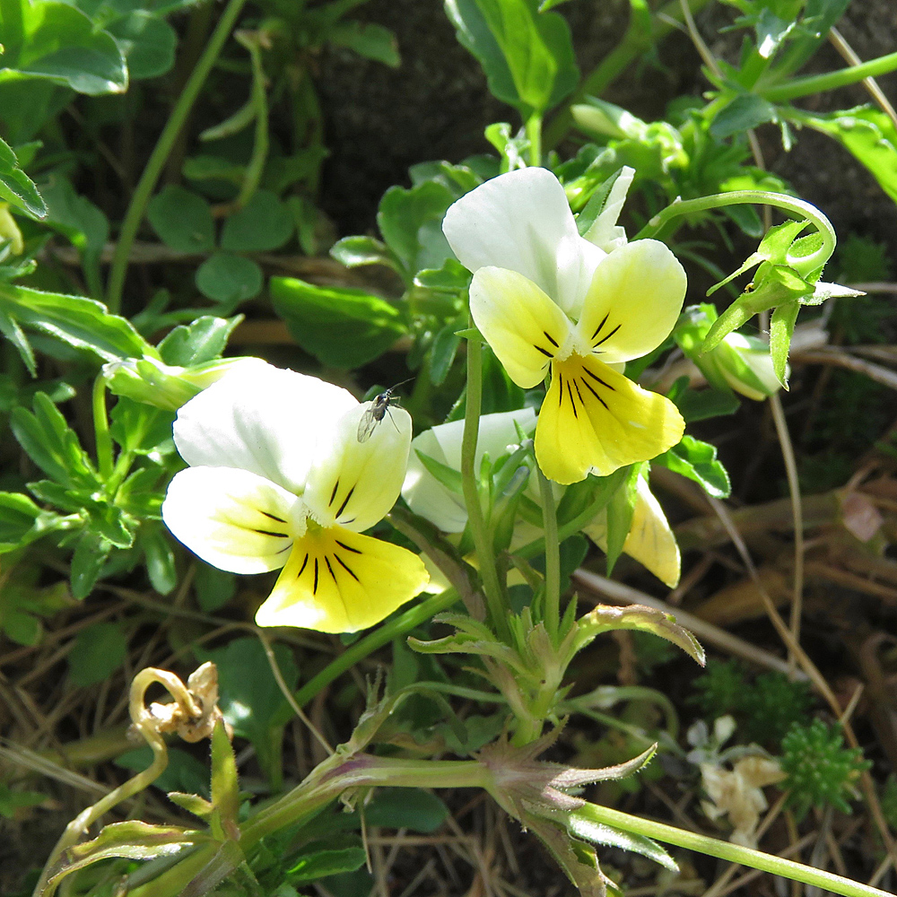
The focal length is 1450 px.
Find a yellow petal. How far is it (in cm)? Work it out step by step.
Position in the image: (342, 582)
Opposite edges: (259, 607), (422, 564)
Apparent size = sqrt((422 - 259)**2 + (607 - 564)**2) = 169 px
Real size ~ 1.1 cm
Depth = focal length * real size / apparent size = 1450 * 1.1 / 169 = 9.4 cm
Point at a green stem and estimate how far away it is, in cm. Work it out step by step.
Position in the image: (474, 491)
Opposite edges: (472, 321), (501, 636)
Apparent size = sqrt((501 - 472)**2 + (636 - 321)**2) = 316 px
Real size ~ 2.1 cm
Depth = focal length * real size / apparent size = 1450 * 2.1 / 316 = 9.6 cm
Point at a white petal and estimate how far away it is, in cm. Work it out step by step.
Position in the image: (260, 423)
Opposite edges: (174, 434), (357, 404)
Apparent size = sqrt((357 - 174)**2 + (434 - 404)**2) = 185 px
Real size ~ 1.2 cm
Depth = focal length * real size / apparent size = 1450 * 1.2 / 185 = 9.4 cm
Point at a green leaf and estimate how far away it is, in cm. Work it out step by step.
Position in the image: (336, 320)
Opposite edges: (272, 297), (394, 342)
Apparent size = sqrt((394 - 272)**2 + (342 - 297)**2) = 130 px
Real size ~ 1.2 cm
Depth = focal length * real size / apparent size = 1450 * 1.2 / 130 = 13.4 cm
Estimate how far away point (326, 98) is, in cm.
15.6
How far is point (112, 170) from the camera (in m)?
0.159
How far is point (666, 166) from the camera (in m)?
0.119
